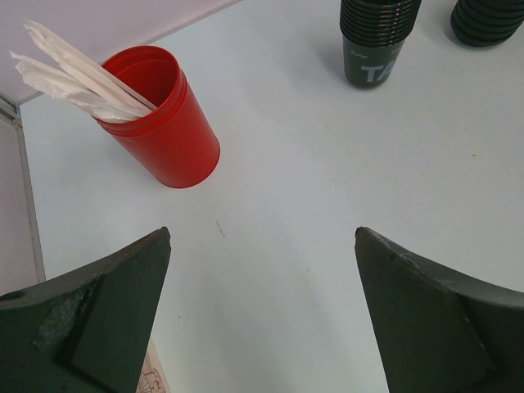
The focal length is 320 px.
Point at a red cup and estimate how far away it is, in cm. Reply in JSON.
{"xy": [173, 141], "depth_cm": 35.5}
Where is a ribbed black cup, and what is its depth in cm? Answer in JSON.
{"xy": [481, 22], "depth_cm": 42.8}
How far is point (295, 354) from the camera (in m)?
0.348
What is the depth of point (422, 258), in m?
0.106
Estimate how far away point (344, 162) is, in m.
0.428
